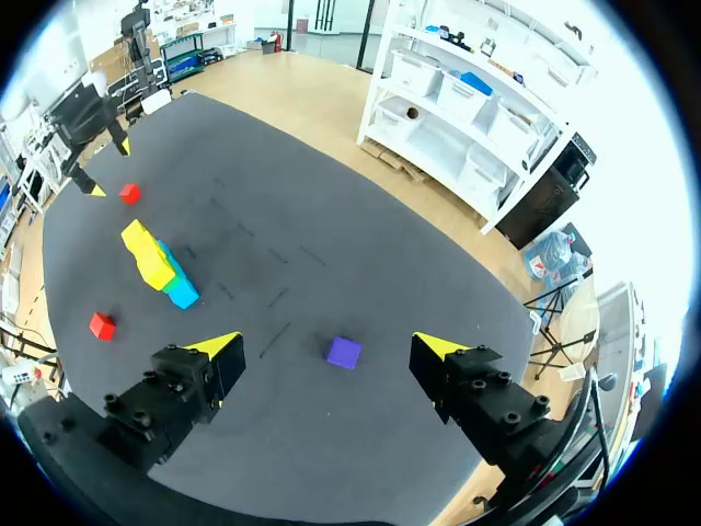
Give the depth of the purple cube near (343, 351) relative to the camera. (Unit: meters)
Roughly 0.235 meters.
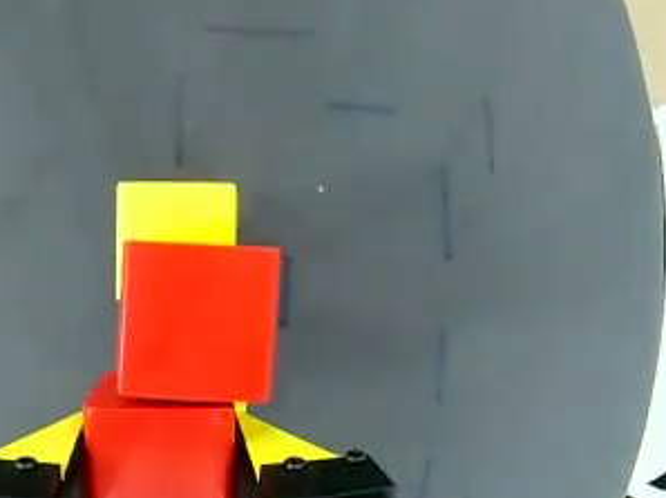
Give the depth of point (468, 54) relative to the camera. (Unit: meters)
Roughly 0.239 meters.
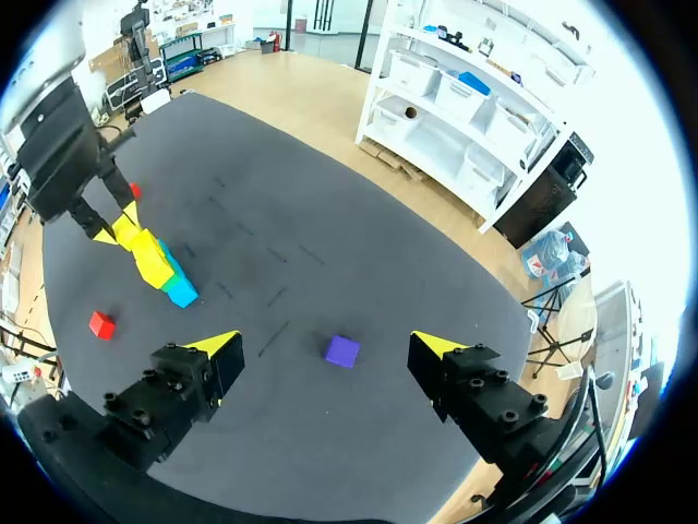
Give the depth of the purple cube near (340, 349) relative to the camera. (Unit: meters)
Roughly 0.235 meters.
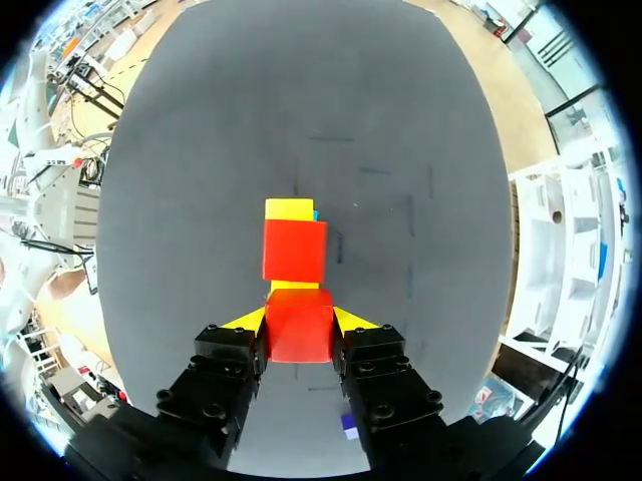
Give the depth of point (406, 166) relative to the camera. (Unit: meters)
Roughly 0.221 meters.
